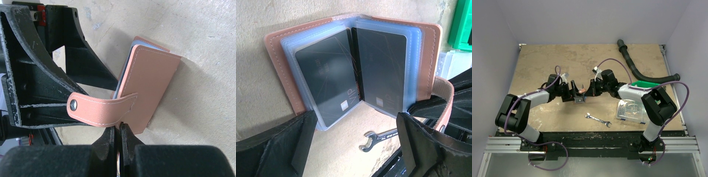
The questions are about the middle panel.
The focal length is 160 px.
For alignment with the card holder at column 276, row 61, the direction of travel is left.
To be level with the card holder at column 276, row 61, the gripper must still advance 1.3 centimeters.
